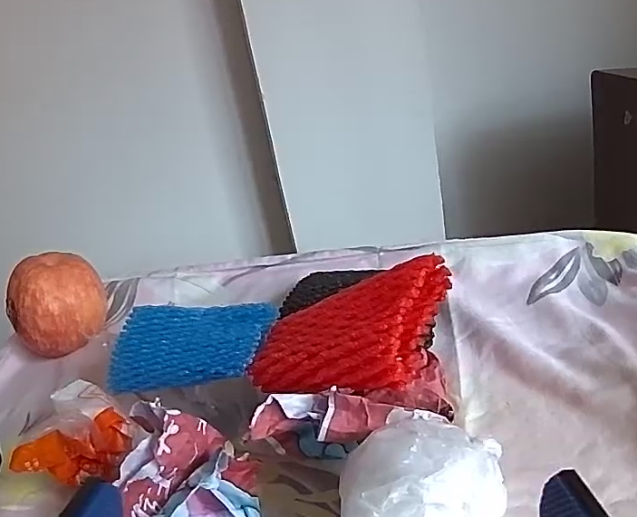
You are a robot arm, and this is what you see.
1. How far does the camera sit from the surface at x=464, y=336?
32.3 centimeters
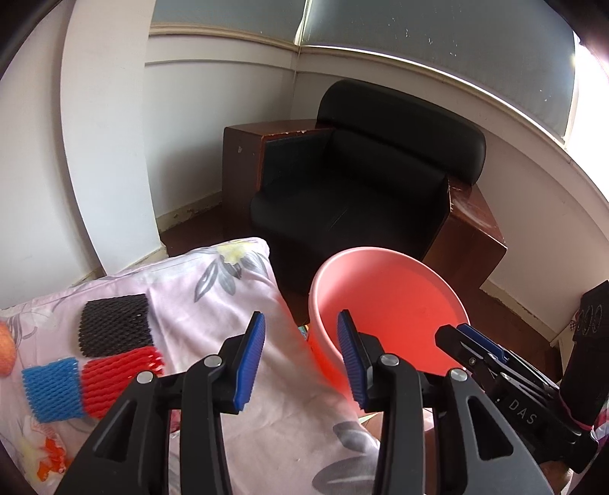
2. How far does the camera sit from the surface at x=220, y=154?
113.2 centimeters
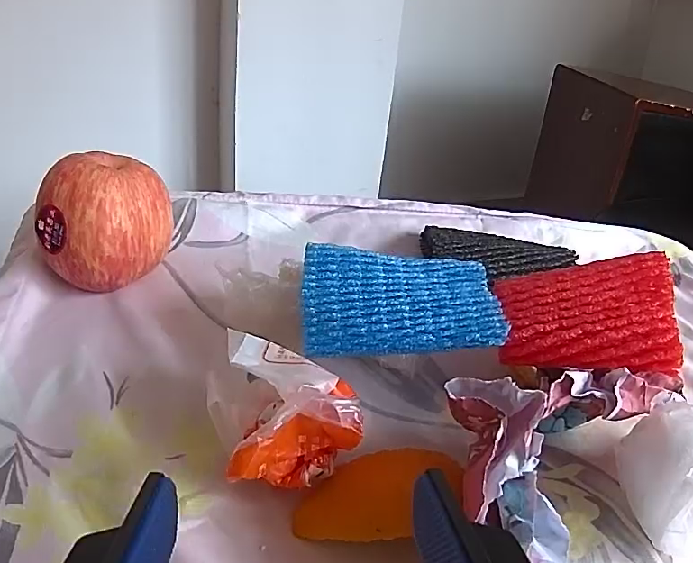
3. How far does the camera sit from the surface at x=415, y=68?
118.5 centimeters
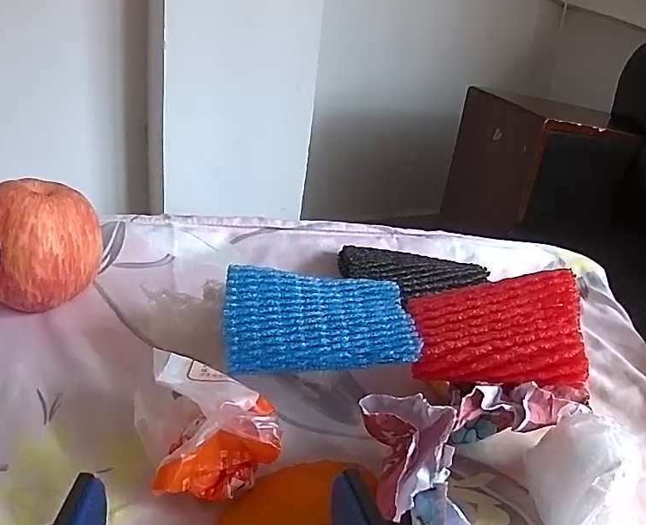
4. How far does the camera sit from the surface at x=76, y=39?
75.3 centimeters
